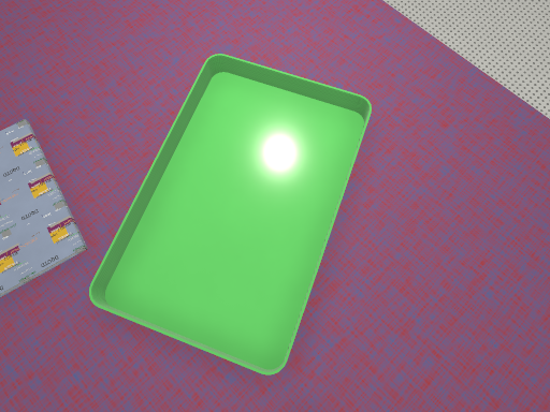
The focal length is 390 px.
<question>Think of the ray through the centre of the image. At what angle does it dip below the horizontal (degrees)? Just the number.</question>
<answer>71</answer>
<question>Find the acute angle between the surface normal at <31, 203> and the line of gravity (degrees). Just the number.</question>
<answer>0</answer>
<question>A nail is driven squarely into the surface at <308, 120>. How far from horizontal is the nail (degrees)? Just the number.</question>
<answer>90</answer>
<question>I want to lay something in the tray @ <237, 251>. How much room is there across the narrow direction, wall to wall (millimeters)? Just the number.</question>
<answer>258</answer>
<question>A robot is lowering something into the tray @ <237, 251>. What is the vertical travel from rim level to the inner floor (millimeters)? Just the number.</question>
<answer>40</answer>
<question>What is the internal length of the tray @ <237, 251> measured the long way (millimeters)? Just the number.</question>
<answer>400</answer>
